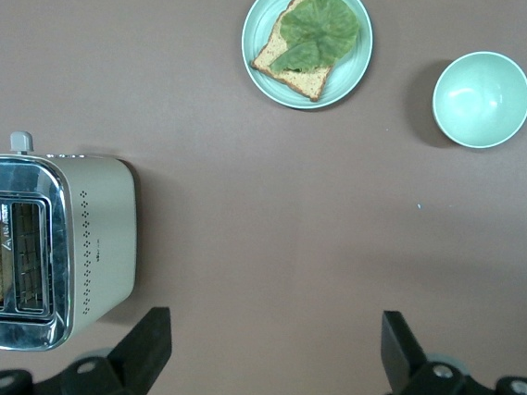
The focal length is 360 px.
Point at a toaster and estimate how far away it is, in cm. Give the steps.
Position in the image: (67, 204)
Endpoints: (68, 154), (68, 338)
Span in the image = 338 − 154 = 184 px
Real span ≈ 24.2 cm
Distance from the camera = focal length × real span ÷ span in the image = 360 × 24.2 ÷ 184 = 47.3 cm
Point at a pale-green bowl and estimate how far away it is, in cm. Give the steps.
Position in the image: (483, 92)
Endpoints: (481, 52), (481, 147)
Span in the image = 147 − 52 = 95 px
Real span ≈ 13.5 cm
Distance from the camera = focal length × real span ÷ span in the image = 360 × 13.5 ÷ 95 = 51.2 cm
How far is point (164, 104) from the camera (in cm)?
58.8
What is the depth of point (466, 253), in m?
0.58
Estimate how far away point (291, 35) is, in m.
0.54
